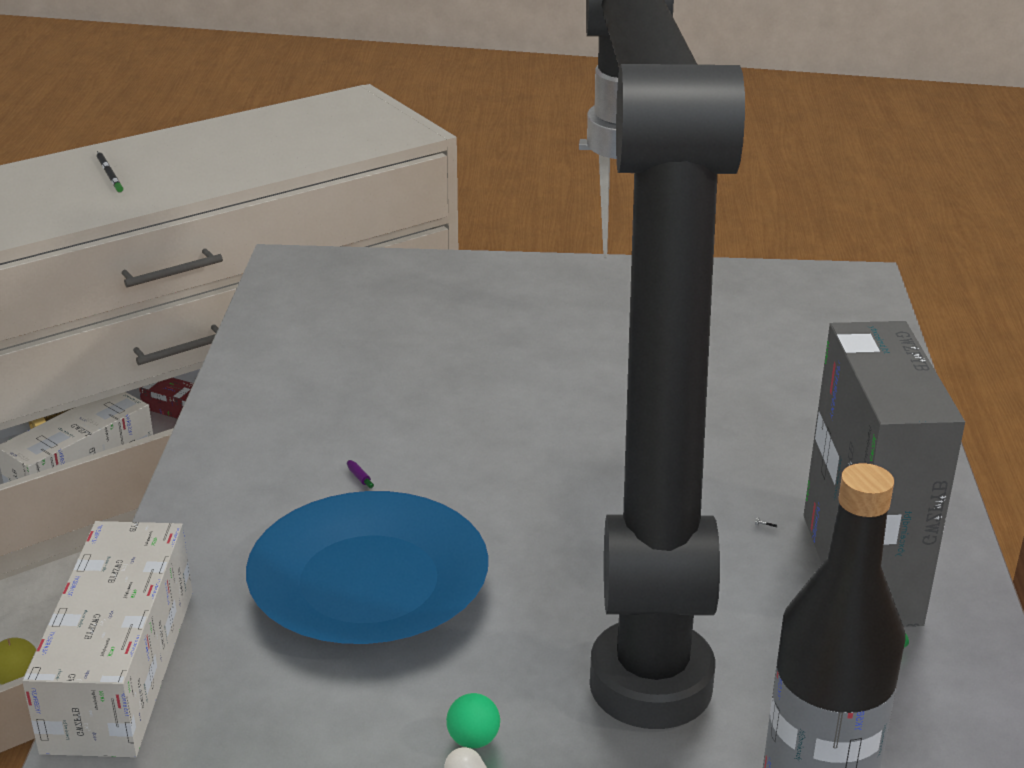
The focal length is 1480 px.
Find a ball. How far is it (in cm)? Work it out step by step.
Location: (473, 720)
Endpoints: (473, 693), (473, 748)
Apparent size = 748 - 693 = 55 px
Actual size: about 3.9 cm
Depth = focal length * actual size / apparent size = 1480 * 3.9 / 55 = 104.9 cm
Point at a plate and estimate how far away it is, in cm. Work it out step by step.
Location: (367, 567)
Endpoints: (246, 567), (487, 567)
Apparent size = 487 - 246 = 241 px
Actual size: about 20.2 cm
Depth = focal length * actual size / apparent size = 1480 * 20.2 / 241 = 124.0 cm
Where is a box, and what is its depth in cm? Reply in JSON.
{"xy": [893, 433], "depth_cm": 110.3}
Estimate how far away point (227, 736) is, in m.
1.099
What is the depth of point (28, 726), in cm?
189.0
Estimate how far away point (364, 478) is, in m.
1.366
